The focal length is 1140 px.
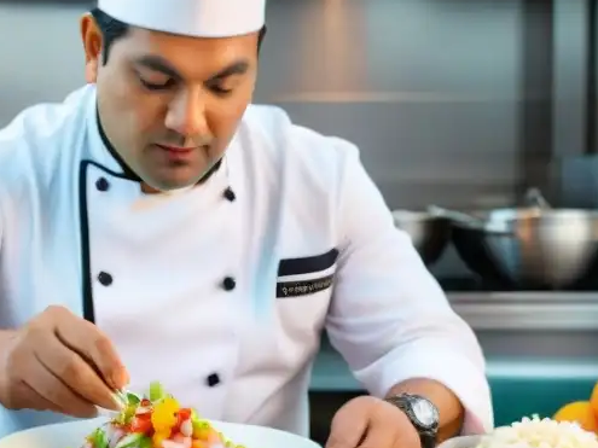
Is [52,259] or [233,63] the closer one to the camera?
[233,63]

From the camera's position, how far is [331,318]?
2383mm

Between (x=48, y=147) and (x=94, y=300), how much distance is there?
0.34m

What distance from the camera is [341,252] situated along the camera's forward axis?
93.4 inches

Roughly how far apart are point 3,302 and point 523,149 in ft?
7.88

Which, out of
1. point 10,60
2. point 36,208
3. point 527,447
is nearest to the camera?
point 527,447

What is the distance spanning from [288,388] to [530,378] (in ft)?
3.55

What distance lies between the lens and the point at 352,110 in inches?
161

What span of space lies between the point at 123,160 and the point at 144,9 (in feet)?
1.32

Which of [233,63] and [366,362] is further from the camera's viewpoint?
[366,362]

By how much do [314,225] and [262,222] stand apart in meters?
0.11

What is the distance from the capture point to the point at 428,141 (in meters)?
4.12

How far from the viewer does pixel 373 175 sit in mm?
4113

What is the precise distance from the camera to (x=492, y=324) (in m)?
3.17

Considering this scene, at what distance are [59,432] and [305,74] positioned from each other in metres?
2.70

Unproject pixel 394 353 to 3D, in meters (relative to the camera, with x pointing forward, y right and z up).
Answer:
(2.16, 0.18, -0.24)

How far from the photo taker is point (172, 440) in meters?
1.32

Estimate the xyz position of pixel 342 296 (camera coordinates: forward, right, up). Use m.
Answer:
(2.35, 0.09, -0.15)

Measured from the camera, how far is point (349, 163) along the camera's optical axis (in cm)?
239

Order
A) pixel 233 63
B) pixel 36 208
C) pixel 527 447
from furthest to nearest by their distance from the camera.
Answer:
pixel 36 208 > pixel 233 63 > pixel 527 447

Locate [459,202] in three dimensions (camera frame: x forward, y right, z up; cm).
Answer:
(414, 57, 8)

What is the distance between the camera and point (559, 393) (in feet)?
10.7

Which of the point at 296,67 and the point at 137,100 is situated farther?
the point at 296,67
